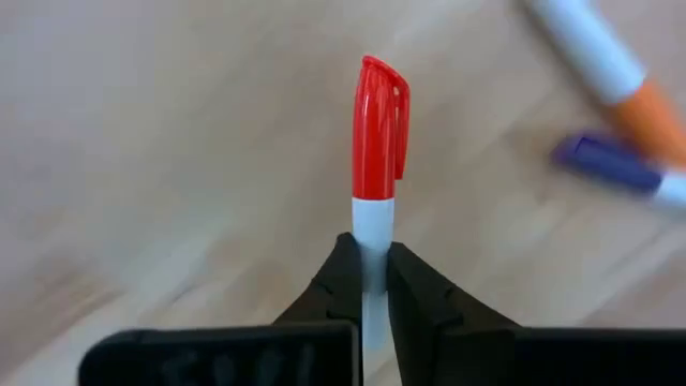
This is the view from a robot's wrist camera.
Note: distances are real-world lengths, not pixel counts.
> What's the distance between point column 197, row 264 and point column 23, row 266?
6.3 centimetres
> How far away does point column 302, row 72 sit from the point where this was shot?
11.2 centimetres
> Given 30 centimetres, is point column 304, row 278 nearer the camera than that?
yes
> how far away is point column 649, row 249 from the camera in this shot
13.7 centimetres
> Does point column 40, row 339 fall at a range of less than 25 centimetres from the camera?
yes
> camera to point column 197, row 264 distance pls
12.9 centimetres
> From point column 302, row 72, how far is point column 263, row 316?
9.3 centimetres
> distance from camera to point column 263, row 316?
13.7 centimetres
